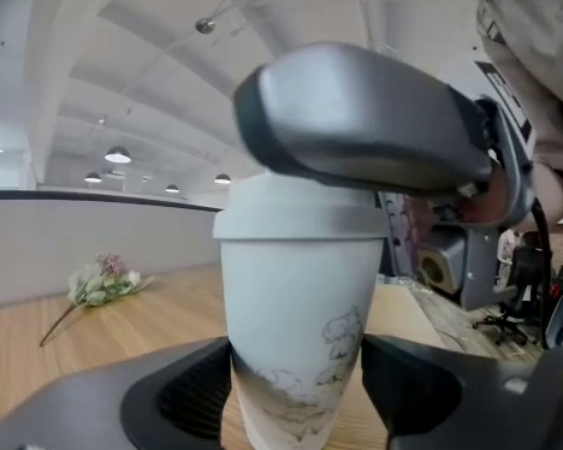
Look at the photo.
**Question:** how far is the point at (446, 254) from the point at (436, 323) in real life
**Answer:** 99.2 inches

**Question:** how far is the point at (205, 154) from the point at (458, 274) in real life
**Answer:** 299.9 inches

**Question:** how far is the point at (135, 217) from the point at (160, 159) in real life
**Answer:** 289.8 inches

**Question:** Need depth of the point at (147, 217) from the camera.
**Answer:** 22.2 inches

**Question:** So which is further, the point at (135, 217) or the point at (458, 274)?
**Answer:** the point at (135, 217)

